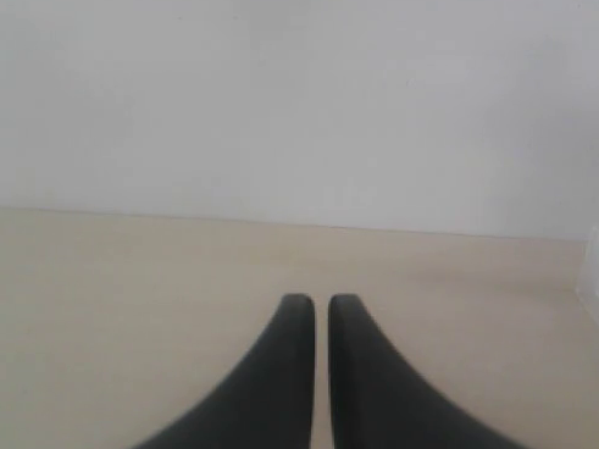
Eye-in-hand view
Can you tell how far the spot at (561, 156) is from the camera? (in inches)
about 23.5 in
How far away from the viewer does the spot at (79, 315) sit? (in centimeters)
about 50.2 cm
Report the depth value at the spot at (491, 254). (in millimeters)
about 606 mm
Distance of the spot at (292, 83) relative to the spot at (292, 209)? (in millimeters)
about 139 mm
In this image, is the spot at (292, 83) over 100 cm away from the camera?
nope
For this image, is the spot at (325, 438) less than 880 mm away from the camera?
yep
